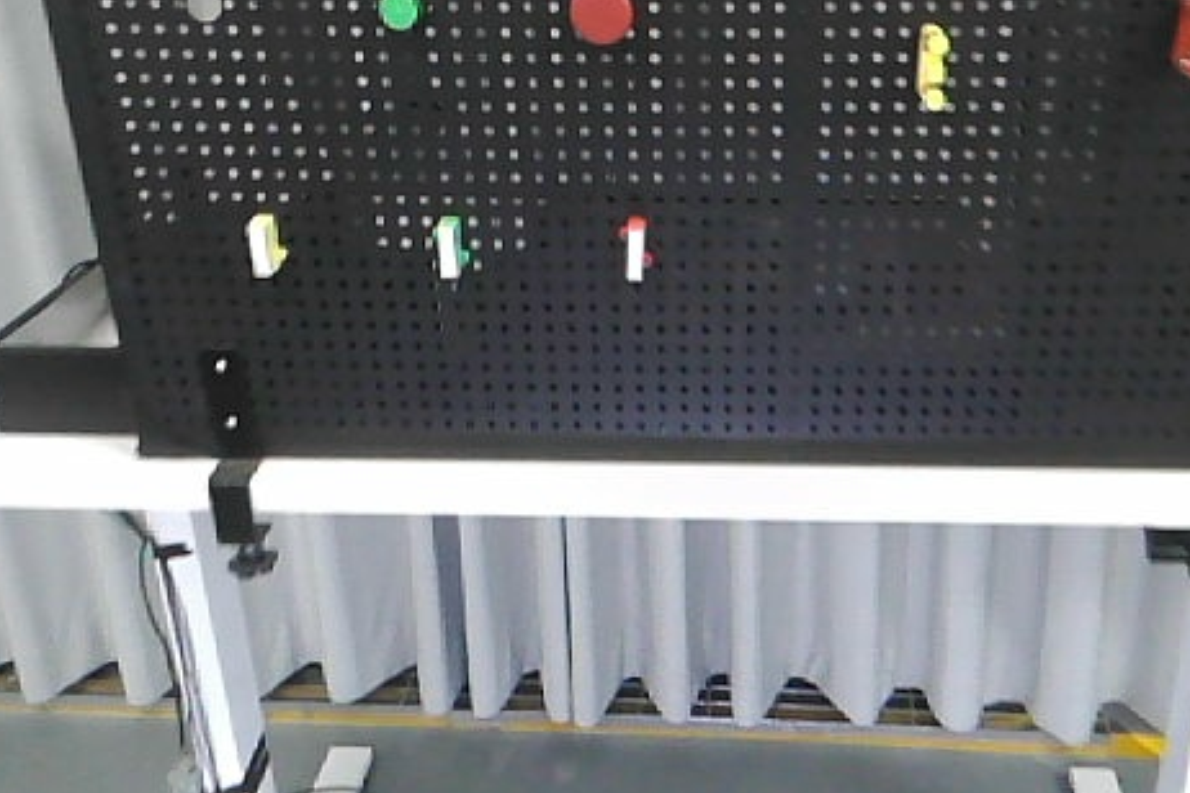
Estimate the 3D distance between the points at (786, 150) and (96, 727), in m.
1.651
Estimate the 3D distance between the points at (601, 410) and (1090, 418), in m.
0.361
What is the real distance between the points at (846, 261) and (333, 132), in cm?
36.0
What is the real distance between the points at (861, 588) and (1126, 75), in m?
1.077
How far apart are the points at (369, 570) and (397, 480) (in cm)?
99.7
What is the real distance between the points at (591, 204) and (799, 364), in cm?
18.9
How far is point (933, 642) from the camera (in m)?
1.883
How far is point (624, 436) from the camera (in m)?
0.967
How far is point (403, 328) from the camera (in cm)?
92.7
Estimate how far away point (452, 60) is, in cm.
83.7
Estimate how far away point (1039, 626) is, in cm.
187.0
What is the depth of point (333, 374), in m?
0.945
